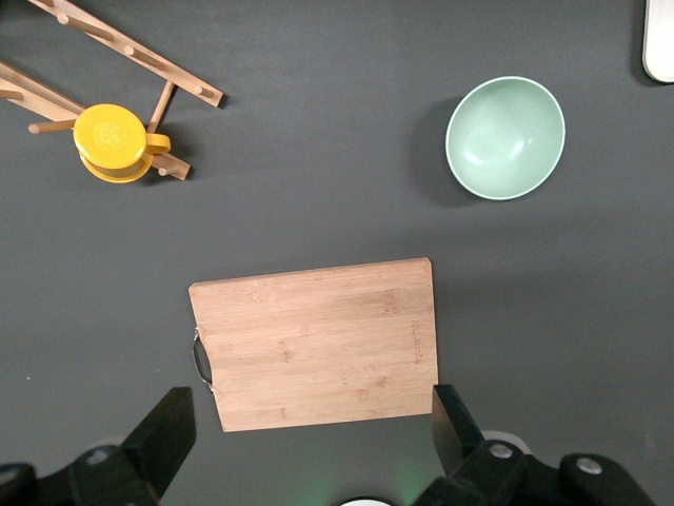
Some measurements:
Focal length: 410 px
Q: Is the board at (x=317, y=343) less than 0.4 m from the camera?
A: no
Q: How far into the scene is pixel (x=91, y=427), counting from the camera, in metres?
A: ~0.637 m
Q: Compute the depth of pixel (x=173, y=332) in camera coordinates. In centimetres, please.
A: ~59.0 cm
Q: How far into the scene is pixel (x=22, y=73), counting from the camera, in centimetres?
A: ~49.3 cm
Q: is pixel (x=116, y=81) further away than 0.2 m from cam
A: yes
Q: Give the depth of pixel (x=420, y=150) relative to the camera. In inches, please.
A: ~20.3 in
